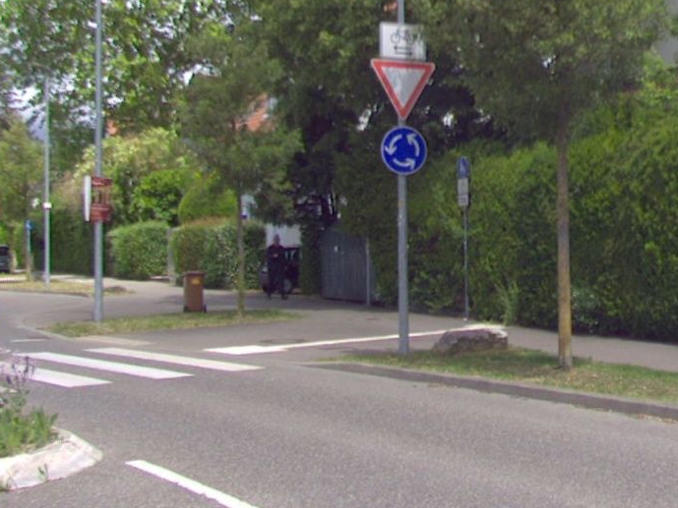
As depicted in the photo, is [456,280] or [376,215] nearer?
[456,280]

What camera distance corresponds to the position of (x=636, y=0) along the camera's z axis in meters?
9.58

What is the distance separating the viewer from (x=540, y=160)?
57.6ft

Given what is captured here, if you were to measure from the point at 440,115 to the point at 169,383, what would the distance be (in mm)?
11759

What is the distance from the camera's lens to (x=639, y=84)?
10.7 metres

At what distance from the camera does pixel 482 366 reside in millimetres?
11462

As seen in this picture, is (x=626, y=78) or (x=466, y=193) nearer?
(x=626, y=78)

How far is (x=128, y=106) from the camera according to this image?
159ft

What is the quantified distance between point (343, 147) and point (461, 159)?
22.5ft

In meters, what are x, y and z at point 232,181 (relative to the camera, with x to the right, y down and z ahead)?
(-2.11, -1.47, 20.76)

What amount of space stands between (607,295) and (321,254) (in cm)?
1229

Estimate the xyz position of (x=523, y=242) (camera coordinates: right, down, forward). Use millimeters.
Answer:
(3383, -205, 17755)

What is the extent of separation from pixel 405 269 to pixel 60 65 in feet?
116

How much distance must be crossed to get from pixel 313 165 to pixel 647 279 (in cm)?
1252

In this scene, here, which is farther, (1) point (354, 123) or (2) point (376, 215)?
(1) point (354, 123)

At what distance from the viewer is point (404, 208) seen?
2156 cm

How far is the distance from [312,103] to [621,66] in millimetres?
14542

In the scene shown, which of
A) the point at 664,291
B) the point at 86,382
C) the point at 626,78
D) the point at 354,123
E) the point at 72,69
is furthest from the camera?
the point at 72,69

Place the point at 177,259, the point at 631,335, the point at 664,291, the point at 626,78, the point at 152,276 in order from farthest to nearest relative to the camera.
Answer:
the point at 152,276
the point at 177,259
the point at 631,335
the point at 664,291
the point at 626,78

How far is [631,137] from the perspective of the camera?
50.5ft

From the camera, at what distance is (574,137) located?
434 inches

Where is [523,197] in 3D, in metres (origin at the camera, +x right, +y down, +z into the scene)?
(3.38, -1.01, 17.71)

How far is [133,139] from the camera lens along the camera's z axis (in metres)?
46.8
